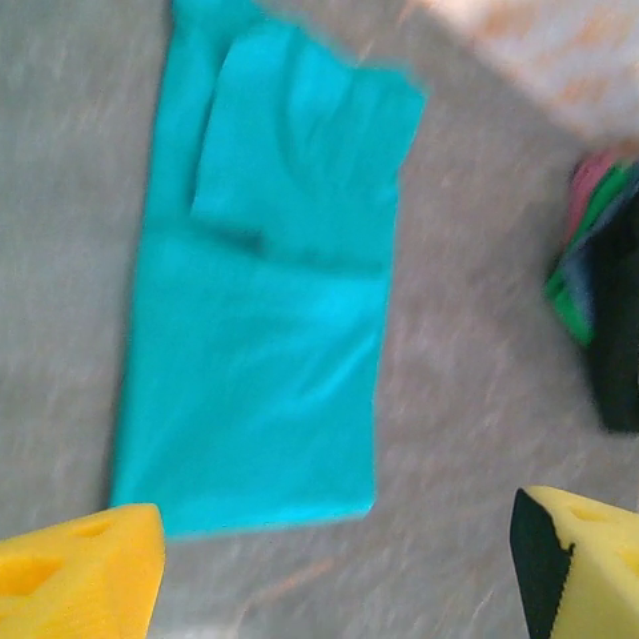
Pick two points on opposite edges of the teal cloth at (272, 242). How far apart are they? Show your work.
Actual size ≈ 36.2 cm
Opposite edges: (236, 529), (300, 29)
Apparent size = sqrt((300 - 236)^2 + (529 - 29)^2) = 504 px
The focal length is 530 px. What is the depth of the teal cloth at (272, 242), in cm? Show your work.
Depth = focal length * actual size / apparent size = 530 * 36.2 / 504 = 38.1 cm
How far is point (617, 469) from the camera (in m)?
0.689
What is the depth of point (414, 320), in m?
0.473
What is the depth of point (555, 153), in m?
0.616
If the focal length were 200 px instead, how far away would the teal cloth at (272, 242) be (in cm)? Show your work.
Depth = focal length * actual size / apparent size = 200 * 36.2 / 504 = 14.4 cm
